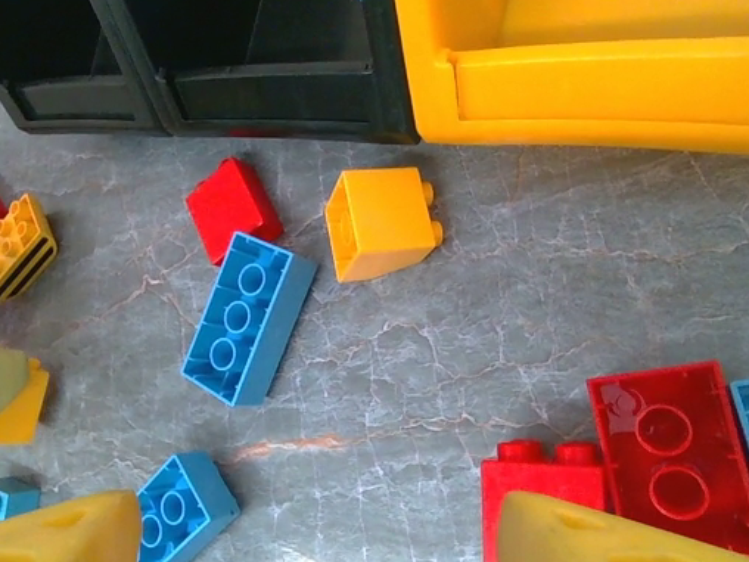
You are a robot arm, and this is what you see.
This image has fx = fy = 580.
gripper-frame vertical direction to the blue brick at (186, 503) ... Down
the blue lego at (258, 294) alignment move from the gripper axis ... Left 0.9 inches, down 0.9 inches
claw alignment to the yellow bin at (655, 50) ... Right 3.3 inches, up 2.6 inches
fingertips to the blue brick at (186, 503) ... 6.1 inches
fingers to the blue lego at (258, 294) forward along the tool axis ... 5.4 inches
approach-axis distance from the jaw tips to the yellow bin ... 3.5 inches
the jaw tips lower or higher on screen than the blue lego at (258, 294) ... Lower
